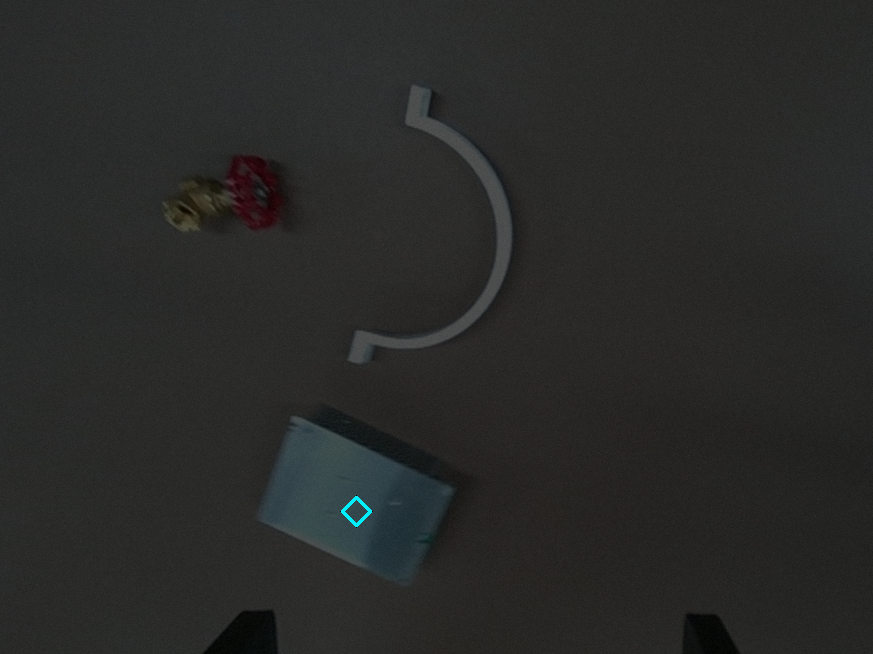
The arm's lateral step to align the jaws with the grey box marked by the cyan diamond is 11.9 centimetres left.
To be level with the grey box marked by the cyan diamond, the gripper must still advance 36.3 centimetres.
